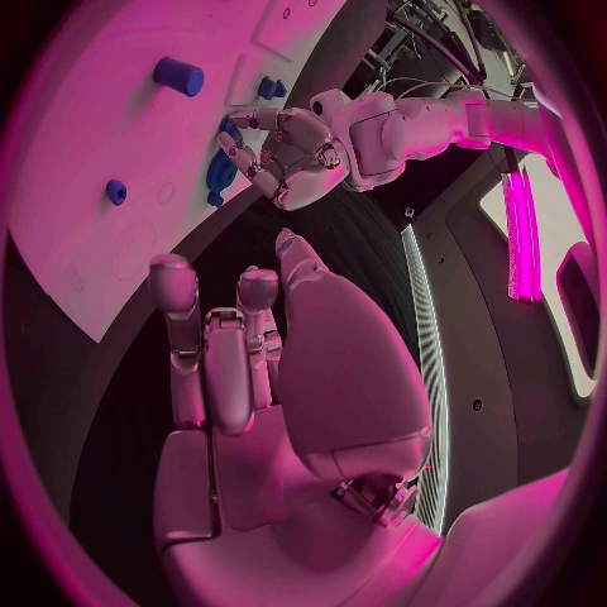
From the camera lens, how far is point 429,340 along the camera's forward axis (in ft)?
5.342

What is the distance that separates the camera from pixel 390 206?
8.379ft

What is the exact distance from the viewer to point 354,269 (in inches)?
47.18

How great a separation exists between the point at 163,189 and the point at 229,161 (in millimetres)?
103

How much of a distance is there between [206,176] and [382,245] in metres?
1.996

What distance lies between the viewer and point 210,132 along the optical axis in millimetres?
143

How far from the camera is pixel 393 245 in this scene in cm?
213.0

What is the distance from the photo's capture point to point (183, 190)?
6.54 inches

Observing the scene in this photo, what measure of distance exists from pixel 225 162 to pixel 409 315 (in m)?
2.013

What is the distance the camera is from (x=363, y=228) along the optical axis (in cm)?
160.0

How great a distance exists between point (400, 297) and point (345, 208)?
0.957 metres

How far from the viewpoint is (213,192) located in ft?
0.731

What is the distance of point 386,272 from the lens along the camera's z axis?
5.252 ft

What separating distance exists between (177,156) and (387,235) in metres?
2.479

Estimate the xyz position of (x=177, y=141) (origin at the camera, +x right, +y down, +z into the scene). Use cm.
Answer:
(-11.7, -12.6, 11.1)

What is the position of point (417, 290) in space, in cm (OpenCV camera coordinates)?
(166.7, -14.1, 203.7)

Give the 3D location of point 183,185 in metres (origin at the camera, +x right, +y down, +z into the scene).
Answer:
(-0.139, -0.114, 0.160)
